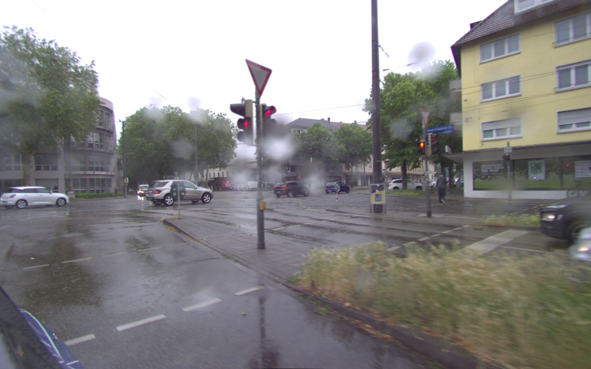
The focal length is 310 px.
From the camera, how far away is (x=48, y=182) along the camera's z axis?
49.6m

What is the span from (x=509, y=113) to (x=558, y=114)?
2.59 m

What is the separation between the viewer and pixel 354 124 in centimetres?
7425

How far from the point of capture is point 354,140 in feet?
226

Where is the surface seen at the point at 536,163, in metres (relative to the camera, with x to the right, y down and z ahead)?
(16.06, -1.29, 20.08)

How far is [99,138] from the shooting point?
55532 millimetres

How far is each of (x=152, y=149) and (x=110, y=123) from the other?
13.2 metres

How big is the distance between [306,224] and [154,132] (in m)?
73.1

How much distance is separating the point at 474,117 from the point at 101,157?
58292mm

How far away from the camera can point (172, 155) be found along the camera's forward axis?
252ft

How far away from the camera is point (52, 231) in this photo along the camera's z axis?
10184mm

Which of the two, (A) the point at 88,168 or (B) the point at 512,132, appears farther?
(A) the point at 88,168

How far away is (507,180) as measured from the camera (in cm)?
2120

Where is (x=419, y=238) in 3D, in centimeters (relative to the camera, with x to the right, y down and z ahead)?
(323, 134, 772)

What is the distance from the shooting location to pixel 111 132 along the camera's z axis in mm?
58369

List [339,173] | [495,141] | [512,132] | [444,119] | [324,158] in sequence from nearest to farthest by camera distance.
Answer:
[512,132]
[495,141]
[444,119]
[324,158]
[339,173]

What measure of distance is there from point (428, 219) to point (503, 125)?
1453cm

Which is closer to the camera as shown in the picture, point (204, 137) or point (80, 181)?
point (80, 181)

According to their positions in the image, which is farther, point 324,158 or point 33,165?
point 324,158

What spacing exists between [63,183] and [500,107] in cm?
5976

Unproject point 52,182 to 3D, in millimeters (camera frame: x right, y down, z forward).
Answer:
(-38702, -163, 49852)

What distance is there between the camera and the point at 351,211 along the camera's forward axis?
14545 millimetres

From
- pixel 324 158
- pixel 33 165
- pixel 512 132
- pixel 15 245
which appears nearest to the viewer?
pixel 15 245
